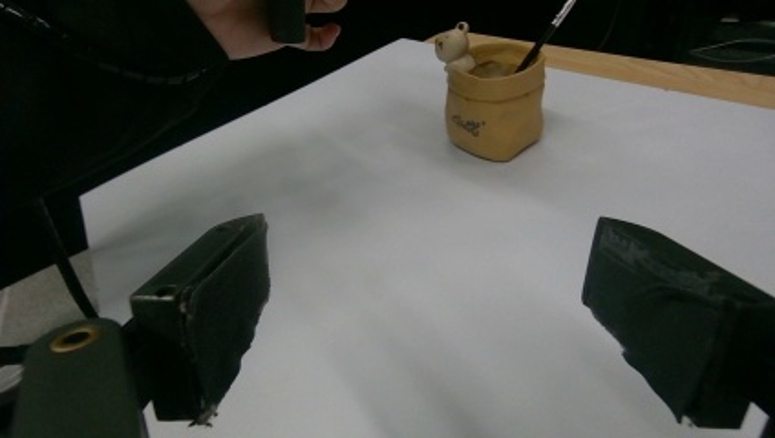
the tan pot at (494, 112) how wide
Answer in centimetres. about 7.6 centimetres
